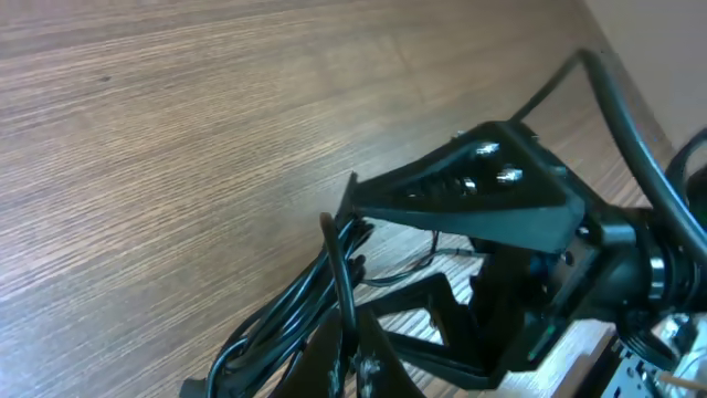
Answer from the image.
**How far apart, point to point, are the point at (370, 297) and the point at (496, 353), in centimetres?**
14.8 cm

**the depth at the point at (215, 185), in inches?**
11.0 in

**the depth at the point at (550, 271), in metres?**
0.153 m

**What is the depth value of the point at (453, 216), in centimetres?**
12.7 cm

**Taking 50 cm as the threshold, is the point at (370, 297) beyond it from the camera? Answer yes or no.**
No

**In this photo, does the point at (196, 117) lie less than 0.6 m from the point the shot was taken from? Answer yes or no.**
Yes

